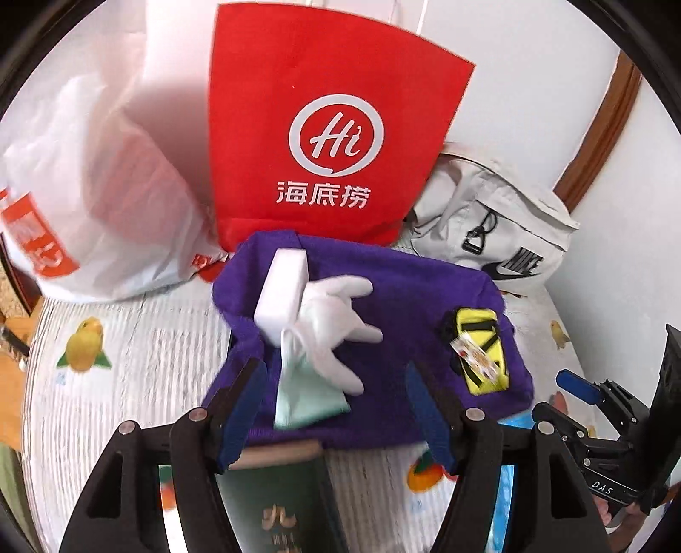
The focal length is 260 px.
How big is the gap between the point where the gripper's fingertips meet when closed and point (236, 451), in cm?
7.0

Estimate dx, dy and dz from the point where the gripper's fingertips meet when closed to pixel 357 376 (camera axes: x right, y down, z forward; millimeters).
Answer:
(20, 43, 114)

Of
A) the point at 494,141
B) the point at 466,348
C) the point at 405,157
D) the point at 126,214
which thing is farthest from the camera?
the point at 494,141

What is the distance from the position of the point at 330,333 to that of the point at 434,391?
5.21 inches

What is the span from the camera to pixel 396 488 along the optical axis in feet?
0.626

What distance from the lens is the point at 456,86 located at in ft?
0.544

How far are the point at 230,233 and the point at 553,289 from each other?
758 millimetres

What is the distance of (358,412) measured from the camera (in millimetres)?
223

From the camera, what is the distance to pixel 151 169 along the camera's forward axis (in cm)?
16.0

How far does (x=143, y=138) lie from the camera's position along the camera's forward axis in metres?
0.142

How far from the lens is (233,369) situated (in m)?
0.190

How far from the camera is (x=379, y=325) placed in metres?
0.286

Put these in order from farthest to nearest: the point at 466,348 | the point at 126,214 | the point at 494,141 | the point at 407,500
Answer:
the point at 494,141, the point at 466,348, the point at 407,500, the point at 126,214

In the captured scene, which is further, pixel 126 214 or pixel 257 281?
pixel 257 281

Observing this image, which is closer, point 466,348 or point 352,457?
point 352,457

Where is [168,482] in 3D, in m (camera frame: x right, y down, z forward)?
(-0.144, 0.159, 0.145)

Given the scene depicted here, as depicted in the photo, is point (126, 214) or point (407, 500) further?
point (407, 500)

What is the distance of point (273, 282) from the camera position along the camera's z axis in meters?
0.223

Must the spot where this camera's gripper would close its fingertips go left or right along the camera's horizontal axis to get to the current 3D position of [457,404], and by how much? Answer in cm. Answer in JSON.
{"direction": "right", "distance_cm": 4.2}

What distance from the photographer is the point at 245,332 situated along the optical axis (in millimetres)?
208

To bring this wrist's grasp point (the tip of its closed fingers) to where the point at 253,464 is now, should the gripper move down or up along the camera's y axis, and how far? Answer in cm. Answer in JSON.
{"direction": "down", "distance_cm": 7.0}

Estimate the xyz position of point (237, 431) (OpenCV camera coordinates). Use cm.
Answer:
(-3.4, 4.6, 7.6)

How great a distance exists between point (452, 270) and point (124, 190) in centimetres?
37.6

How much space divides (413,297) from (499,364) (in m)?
0.142

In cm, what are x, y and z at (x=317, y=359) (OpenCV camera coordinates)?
(-1.5, 4.9, 19.9)

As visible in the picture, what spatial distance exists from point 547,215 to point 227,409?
45.6cm

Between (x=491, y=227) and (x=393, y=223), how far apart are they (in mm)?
136
